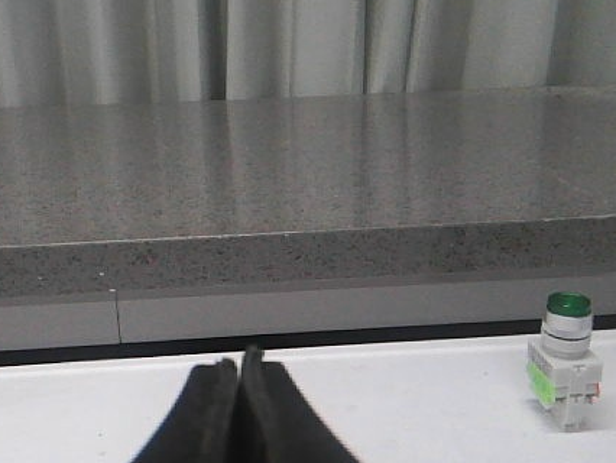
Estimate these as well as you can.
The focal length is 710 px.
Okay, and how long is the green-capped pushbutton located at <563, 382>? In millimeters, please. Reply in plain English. The estimated length of the green-capped pushbutton located at <563, 382> is 84 mm.
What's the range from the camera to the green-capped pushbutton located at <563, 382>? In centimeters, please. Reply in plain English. The green-capped pushbutton located at <563, 382> has a depth from the camera of 42.3 cm.
